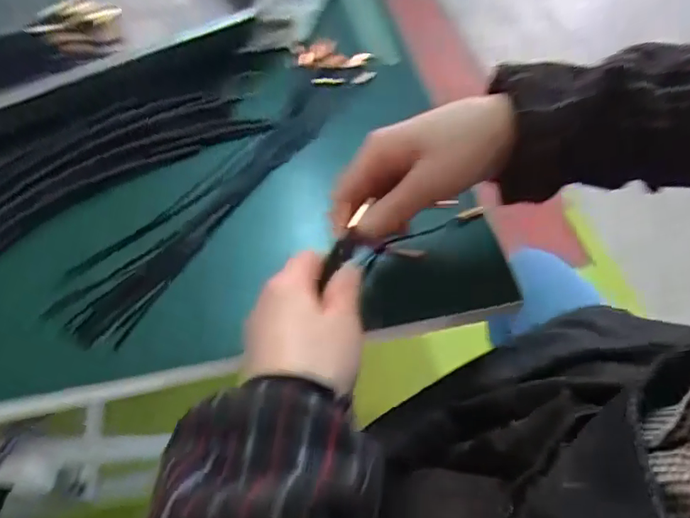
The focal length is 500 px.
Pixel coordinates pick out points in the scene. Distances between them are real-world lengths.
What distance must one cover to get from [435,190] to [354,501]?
0.18m

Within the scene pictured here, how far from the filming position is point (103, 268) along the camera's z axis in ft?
1.41

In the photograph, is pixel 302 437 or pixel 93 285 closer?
pixel 302 437

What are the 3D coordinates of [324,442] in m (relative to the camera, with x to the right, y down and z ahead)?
(-0.008, 0.072, 0.197)

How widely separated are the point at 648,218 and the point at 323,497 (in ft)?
1.94

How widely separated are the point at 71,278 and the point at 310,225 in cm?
30.6

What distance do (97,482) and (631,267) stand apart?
89.4 centimetres

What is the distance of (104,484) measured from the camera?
0.84m

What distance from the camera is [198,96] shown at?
1.626ft

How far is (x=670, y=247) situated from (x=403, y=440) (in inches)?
16.55

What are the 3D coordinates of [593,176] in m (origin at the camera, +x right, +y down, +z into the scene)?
(0.159, -0.053, 0.320)

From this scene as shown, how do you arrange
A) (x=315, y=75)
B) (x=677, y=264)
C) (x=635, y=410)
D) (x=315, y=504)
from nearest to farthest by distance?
(x=315, y=504), (x=635, y=410), (x=315, y=75), (x=677, y=264)

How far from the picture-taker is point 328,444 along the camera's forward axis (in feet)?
0.65

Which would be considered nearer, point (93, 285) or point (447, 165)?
point (447, 165)

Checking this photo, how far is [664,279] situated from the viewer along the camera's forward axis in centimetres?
66.6

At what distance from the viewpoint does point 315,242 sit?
68.3 cm

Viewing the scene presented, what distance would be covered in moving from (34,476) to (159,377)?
18.50 inches

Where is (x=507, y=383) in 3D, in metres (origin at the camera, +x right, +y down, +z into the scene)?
(0.180, 0.139, 0.555)

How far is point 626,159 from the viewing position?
0.31 metres

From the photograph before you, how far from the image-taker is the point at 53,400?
35.1 cm

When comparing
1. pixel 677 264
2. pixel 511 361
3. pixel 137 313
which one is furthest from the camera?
pixel 677 264

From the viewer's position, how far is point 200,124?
48.5 centimetres

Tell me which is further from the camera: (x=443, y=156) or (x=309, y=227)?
(x=309, y=227)
